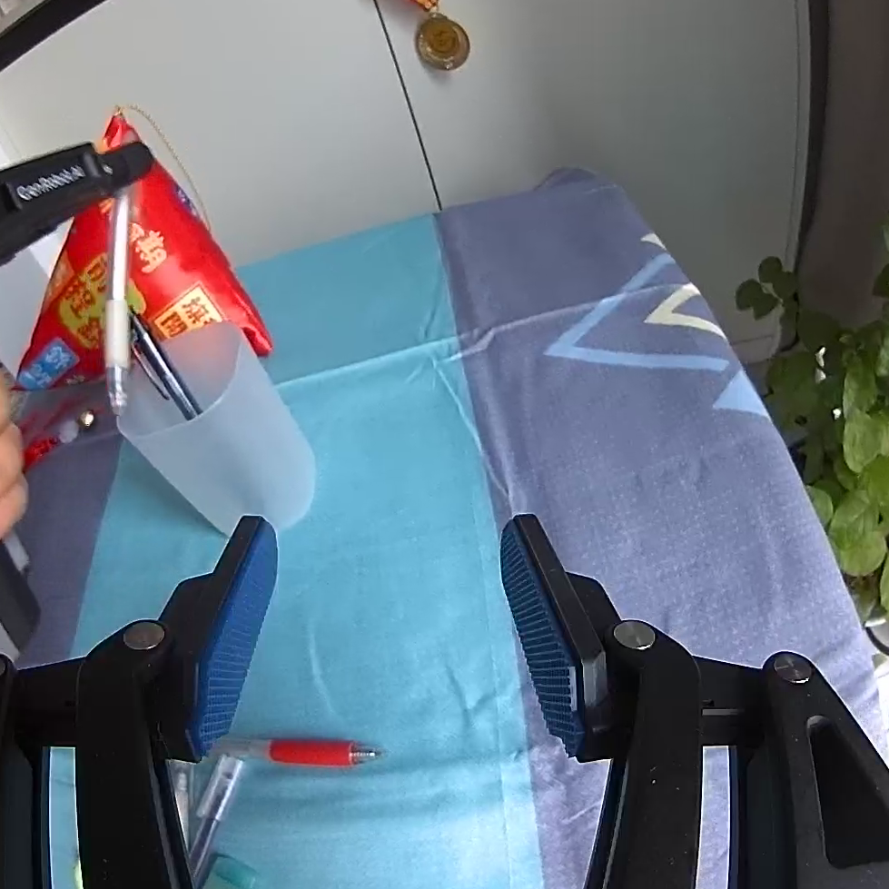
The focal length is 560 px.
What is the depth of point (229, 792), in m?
0.191
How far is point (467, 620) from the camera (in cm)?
22.7
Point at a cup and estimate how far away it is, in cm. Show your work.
Position in the image: (237, 460)
Endpoints: (160, 473), (283, 400)
Apparent size = √((283 − 160)² + (473 − 400)²) = 143 px
Physical size ≈ 7.0 cm
Depth = focal length × physical size ÷ apparent size = 560 × 7.0 ÷ 143 = 27.4 cm
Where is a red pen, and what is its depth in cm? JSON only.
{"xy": [297, 752], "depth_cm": 19.5}
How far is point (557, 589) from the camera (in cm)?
9.4
